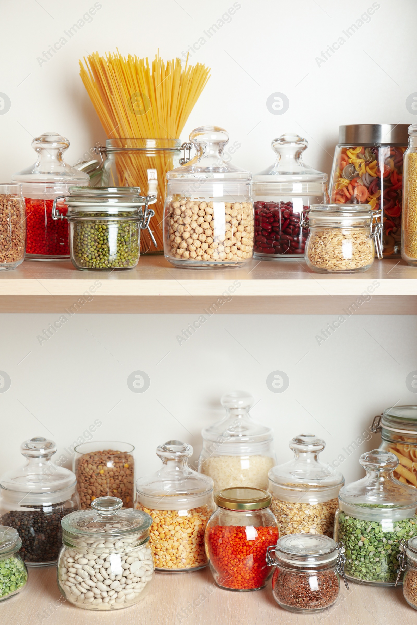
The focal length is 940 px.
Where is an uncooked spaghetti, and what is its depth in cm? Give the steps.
Location: (142, 112)
Opposite edges: (134, 57), (160, 249)
Size in the image = √((160 - 134)² + (249 - 57)²) = 194 px
Real size ≈ 25.2 cm
Distance = focal length × real size / size in the image = 940 × 25.2 / 194 = 122.1 cm
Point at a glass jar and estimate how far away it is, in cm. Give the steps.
Location: (209, 207)
Opposite edges: (207, 266), (209, 125)
Size in the image = √((209 - 207)² + (266 - 125)²) = 141 px
Real size ≈ 17.0 cm
Distance = focal length × real size / size in the image = 940 × 17.0 / 141 = 113.3 cm
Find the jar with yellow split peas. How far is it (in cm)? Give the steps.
Location: (176, 509)
Opposite edges: (172, 441), (180, 570)
Size in the image = √((180 - 172)² + (570 - 441)²) = 129 px
Real size ≈ 16.8 cm
Distance = focal length × real size / size in the image = 940 × 16.8 / 129 = 122.4 cm
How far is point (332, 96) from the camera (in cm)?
131.5
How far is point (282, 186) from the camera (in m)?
1.202
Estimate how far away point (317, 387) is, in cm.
136.6
